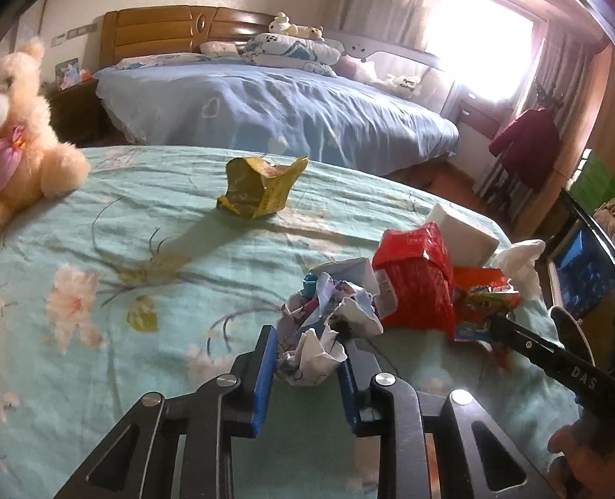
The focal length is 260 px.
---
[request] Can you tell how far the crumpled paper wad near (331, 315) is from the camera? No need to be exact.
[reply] 10 cm
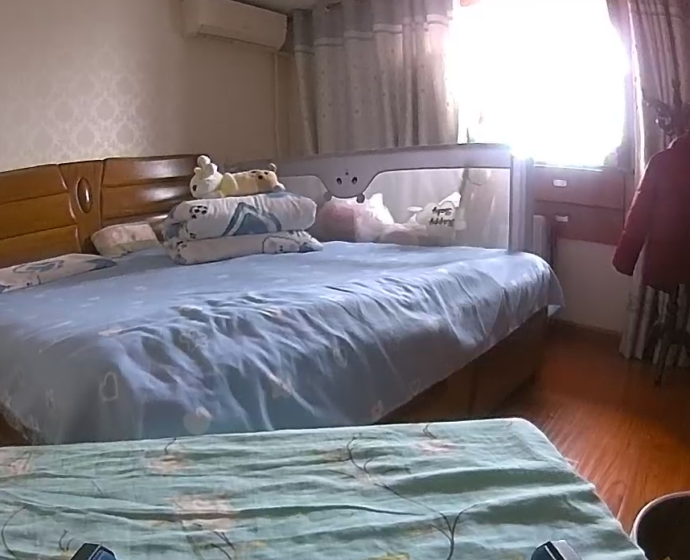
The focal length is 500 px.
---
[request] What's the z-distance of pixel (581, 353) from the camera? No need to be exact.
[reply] 228 cm
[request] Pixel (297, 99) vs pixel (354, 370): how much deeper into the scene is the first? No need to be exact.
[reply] 261 cm
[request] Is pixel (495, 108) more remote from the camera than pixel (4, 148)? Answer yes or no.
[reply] Yes
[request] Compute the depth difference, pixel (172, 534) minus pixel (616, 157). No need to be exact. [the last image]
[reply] -203 cm
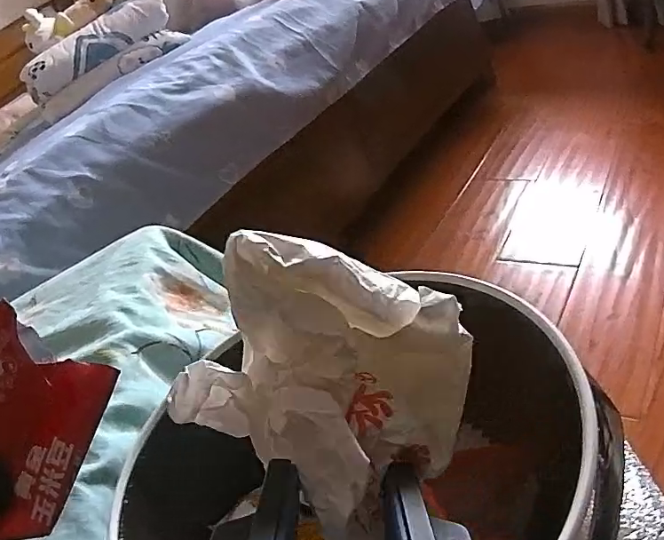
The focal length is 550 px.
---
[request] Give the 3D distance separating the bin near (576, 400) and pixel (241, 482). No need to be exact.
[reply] 18 cm
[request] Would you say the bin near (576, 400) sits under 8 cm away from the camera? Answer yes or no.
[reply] No
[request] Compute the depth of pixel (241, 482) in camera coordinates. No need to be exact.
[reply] 27 cm
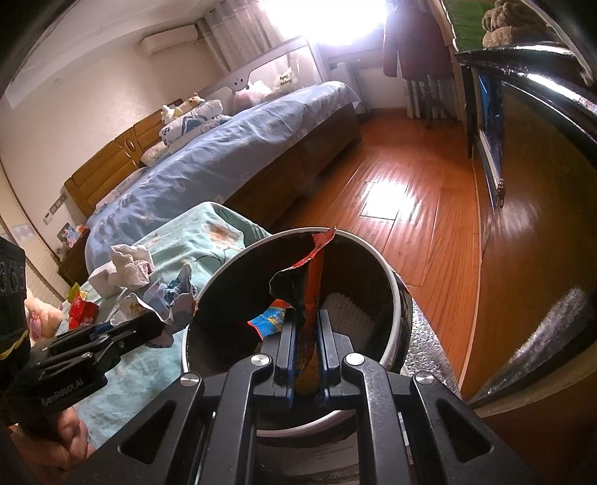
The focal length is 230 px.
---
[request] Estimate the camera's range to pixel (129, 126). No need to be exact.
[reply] 174 cm
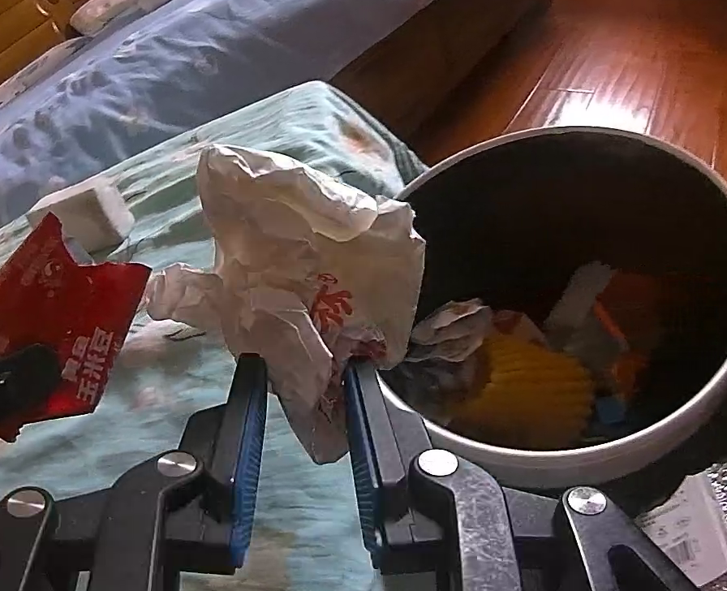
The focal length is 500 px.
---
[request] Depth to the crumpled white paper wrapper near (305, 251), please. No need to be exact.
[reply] 12 cm
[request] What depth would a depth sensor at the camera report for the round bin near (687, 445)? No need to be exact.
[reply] 16 cm
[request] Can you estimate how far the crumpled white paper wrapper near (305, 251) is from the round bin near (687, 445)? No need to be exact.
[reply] 16 cm
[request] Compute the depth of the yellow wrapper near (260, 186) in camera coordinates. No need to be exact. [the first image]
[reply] 18 cm
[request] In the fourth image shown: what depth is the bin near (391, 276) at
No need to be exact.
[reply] 16 cm
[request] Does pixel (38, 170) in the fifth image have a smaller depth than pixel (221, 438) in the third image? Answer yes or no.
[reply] No
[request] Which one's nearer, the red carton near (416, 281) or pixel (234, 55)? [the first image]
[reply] The red carton near (416, 281)
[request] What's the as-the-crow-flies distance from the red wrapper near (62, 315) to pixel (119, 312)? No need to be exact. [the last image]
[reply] 2 cm
